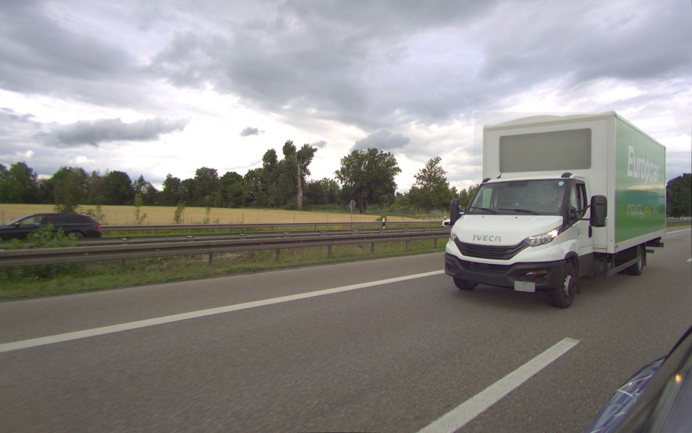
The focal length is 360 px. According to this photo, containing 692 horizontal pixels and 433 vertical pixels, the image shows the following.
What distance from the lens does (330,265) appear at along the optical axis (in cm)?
1011

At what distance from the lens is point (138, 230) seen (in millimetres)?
23898

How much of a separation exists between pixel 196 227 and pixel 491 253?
2091cm

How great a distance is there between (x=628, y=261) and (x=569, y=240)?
2.91 meters

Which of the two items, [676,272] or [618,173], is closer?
[618,173]

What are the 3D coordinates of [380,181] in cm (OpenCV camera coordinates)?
(811, -612, 7456)

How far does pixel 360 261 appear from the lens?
10973mm

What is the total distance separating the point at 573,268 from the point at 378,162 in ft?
224

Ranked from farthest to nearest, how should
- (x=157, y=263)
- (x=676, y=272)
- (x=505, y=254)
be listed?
1. (x=157, y=263)
2. (x=676, y=272)
3. (x=505, y=254)

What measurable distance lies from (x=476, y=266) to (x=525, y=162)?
3073mm

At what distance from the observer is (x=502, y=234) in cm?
606

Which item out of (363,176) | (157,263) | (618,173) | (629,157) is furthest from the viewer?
(363,176)

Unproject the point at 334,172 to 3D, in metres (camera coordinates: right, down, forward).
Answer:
(-1.54, -8.49, 79.14)

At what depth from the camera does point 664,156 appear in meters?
9.78

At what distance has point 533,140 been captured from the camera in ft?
25.5

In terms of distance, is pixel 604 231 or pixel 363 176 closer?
pixel 604 231

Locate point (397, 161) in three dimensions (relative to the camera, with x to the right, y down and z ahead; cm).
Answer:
(1244, -1074, 7875)

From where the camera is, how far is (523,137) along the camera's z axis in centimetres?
795

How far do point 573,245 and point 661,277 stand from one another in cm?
476

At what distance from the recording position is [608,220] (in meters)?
6.75

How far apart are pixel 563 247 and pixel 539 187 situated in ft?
7.41

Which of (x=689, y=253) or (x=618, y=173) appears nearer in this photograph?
(x=618, y=173)

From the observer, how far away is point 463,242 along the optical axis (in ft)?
22.0
